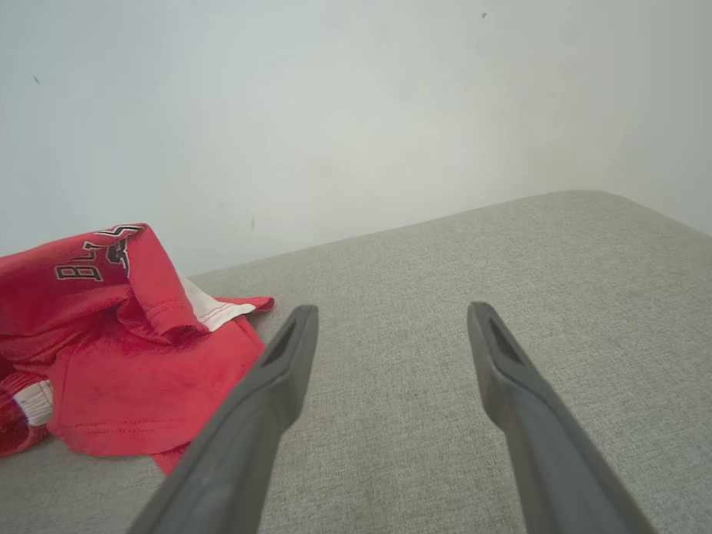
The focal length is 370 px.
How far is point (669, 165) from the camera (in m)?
0.610
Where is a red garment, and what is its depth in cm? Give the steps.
Position in the image: (66, 324)
Opposite edges: (82, 452), (96, 232)
Size in pixels = √((96 - 82)² + (452 - 232)²) = 220 px
Real size ≈ 13.1 cm
Distance = focal length · real size / size in pixels = 370 · 13.1 / 220 = 22.0 cm
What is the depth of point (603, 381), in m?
0.204
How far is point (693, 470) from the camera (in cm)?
15.9
